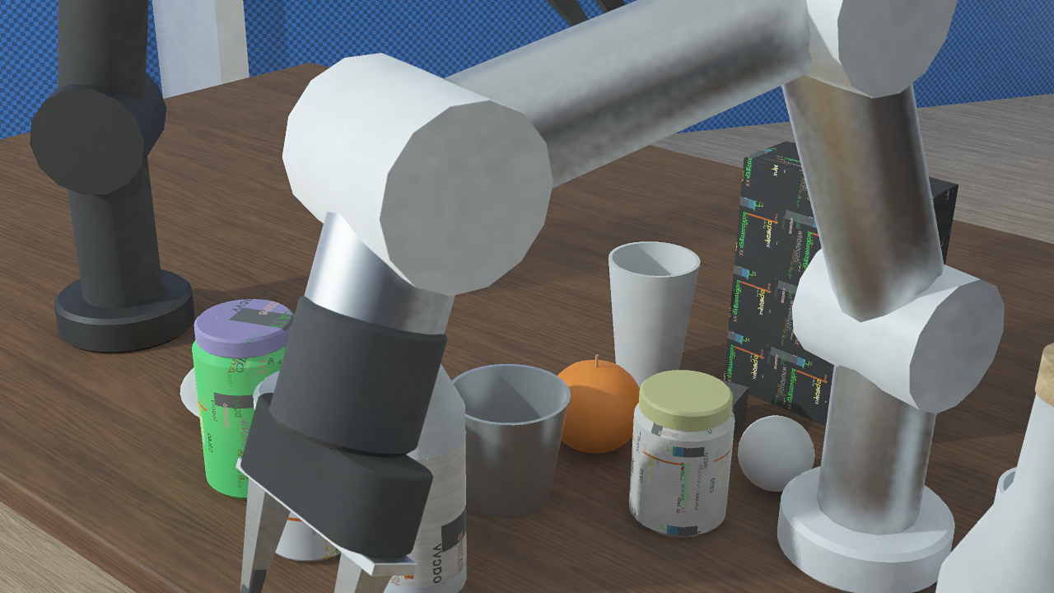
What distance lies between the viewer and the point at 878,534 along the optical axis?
837 mm

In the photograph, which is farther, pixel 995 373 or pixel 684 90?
pixel 995 373

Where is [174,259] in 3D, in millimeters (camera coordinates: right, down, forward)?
(-376, -40, 1332)

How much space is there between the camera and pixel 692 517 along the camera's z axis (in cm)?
87.7

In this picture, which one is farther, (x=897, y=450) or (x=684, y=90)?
(x=897, y=450)

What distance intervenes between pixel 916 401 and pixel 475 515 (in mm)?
327

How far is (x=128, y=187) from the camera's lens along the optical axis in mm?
1100

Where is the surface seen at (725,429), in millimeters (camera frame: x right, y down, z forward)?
(137, 92, 862)

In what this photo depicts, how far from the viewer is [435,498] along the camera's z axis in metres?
0.786

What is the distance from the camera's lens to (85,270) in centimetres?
113.1

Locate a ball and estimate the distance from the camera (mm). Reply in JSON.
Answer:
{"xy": [775, 452], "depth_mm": 914}

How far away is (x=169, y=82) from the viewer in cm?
353.2

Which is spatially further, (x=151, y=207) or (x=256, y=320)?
(x=151, y=207)

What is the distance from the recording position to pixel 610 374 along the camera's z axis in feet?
3.173

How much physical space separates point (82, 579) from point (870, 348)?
1606mm

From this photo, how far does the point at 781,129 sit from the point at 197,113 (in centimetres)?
283.5

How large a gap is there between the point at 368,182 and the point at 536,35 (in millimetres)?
3464

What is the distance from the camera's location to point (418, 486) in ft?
1.831
